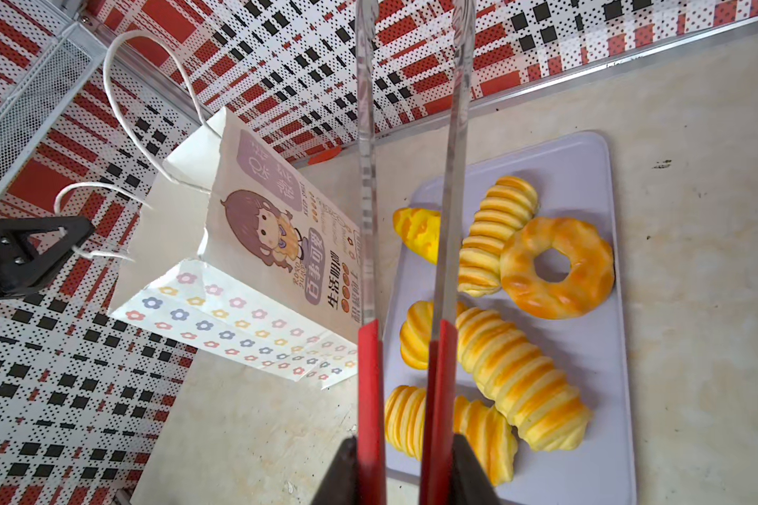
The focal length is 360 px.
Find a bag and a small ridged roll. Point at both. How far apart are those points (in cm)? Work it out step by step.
Bag: at (240, 278), depth ≈ 30.0 cm
Small ridged roll: at (518, 377), depth ≈ 30.3 cm
Gap across the image ≈ 24.9 cm
Depth gap = 30.3 − 30.0 = 0.3 cm
Distance = √(gap across the image² + depth gap²) = √(24.9² + 0.3²) = 24.9 cm
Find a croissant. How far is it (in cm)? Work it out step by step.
Location: (507, 210)
Edge pixels: (466, 294), (521, 179)
Size in the image = √((521 − 466)² + (294 − 179)²) = 127 px
Real size ≈ 14.0 cm
Distance from the camera = focal length × real size ÷ size in the image = 360 × 14.0 ÷ 127 = 39.7 cm
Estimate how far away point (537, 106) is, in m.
0.496
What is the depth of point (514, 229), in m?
0.392
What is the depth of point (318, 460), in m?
0.454
